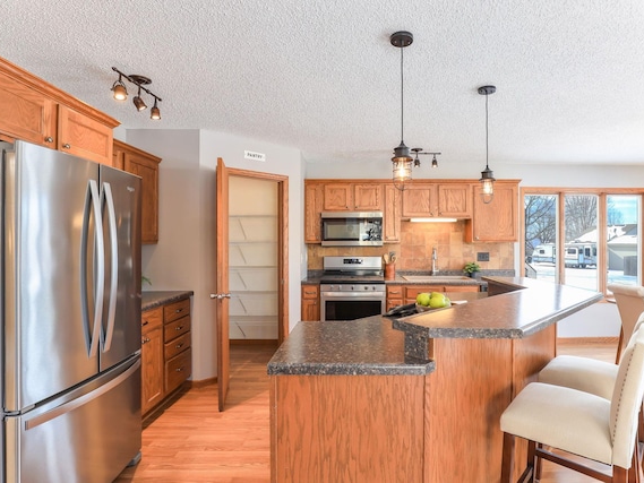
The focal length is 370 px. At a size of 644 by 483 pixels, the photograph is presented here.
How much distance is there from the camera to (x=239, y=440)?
8.40 feet

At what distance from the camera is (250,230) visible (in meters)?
5.09

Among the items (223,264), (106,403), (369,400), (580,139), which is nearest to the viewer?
(369,400)

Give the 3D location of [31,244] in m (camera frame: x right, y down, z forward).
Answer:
(-1.22, 0.01, 1.59)

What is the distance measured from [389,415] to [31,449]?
5.01ft

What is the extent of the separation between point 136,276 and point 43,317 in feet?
2.17

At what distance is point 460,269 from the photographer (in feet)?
16.5

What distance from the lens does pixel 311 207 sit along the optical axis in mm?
4784

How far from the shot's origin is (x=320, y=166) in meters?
5.06

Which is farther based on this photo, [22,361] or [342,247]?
[342,247]

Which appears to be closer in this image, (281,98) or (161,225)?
(281,98)

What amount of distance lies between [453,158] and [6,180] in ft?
14.5

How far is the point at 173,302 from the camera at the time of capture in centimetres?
321

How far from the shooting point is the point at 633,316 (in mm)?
3134

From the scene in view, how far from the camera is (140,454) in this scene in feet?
7.79

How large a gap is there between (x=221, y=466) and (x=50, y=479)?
2.91 feet

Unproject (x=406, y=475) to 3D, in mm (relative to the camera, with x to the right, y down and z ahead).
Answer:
(330, 907, 1419)

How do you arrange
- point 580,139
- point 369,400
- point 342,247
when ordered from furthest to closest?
point 342,247 > point 580,139 > point 369,400

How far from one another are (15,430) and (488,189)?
9.64 feet

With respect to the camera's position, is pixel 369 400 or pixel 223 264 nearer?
pixel 369 400

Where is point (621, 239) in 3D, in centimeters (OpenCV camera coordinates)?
(420, -3, 502)

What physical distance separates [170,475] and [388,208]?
11.8ft

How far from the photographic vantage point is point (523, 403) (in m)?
1.54
